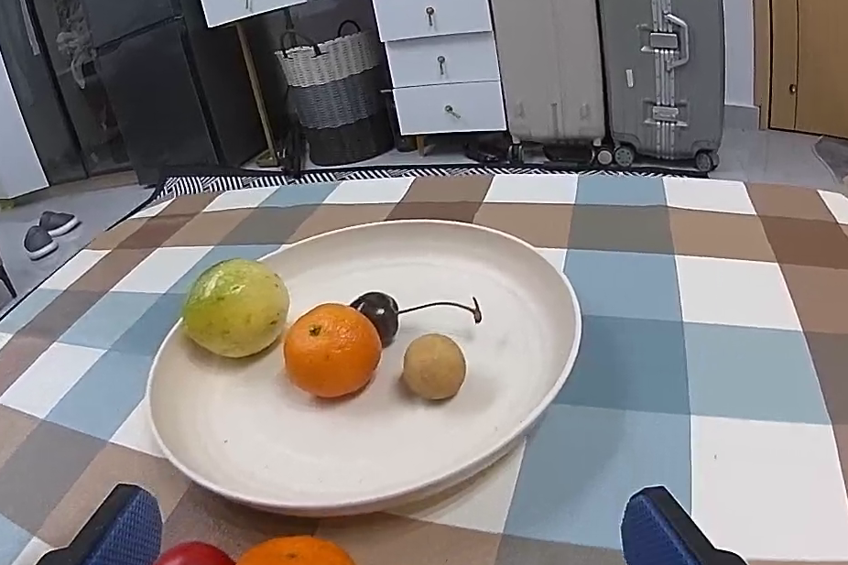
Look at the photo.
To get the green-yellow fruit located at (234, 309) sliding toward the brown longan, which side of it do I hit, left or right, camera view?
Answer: left
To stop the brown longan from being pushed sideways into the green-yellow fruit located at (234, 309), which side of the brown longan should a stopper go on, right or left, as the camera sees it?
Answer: left
